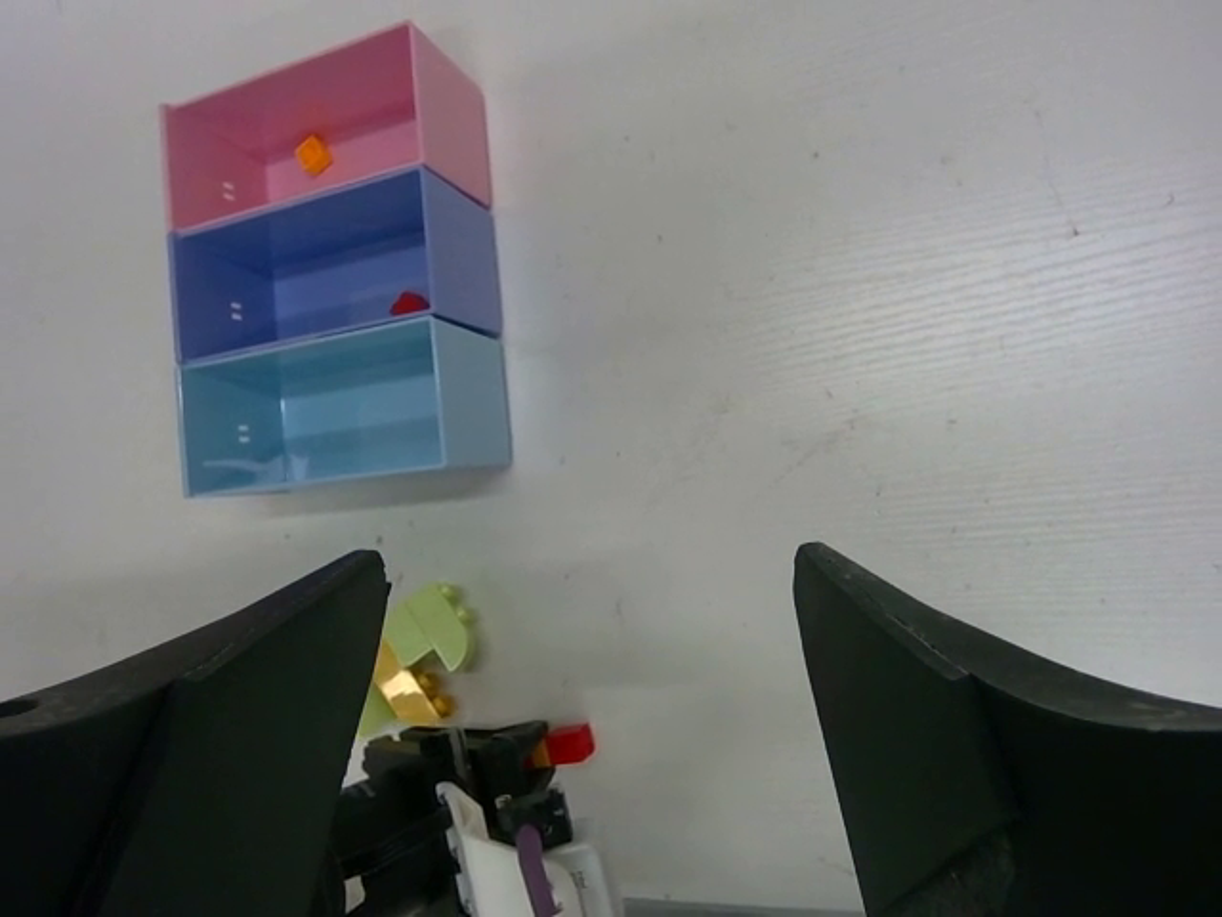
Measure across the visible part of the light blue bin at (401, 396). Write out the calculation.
Actual size ≈ 17.9 cm
Edge pixels: (182, 422), (503, 387)
Size in pixels = √((503 − 182)² + (422 − 387)²) = 323 px
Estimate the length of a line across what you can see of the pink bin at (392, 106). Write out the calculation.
Actual size ≈ 18.1 cm
Edge pixels: (164, 136), (484, 112)
Size in pixels = √((484 − 164)² + (136 − 112)²) = 321 px
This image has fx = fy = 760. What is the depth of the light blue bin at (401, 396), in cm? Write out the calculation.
Depth = focal length × actual size / size in pixels = 760 × 17.9 / 323 = 42.1 cm
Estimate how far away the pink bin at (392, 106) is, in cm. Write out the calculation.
Depth = focal length × actual size / size in pixels = 760 × 18.1 / 321 = 42.9 cm
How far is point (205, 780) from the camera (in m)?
0.084
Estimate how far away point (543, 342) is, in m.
0.422
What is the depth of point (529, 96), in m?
0.426
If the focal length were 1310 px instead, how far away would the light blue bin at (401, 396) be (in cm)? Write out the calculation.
Depth = focal length × actual size / size in pixels = 1310 × 17.9 / 323 = 72.6 cm
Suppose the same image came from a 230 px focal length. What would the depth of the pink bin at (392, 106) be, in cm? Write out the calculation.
Depth = focal length × actual size / size in pixels = 230 × 18.1 / 321 = 13.0 cm
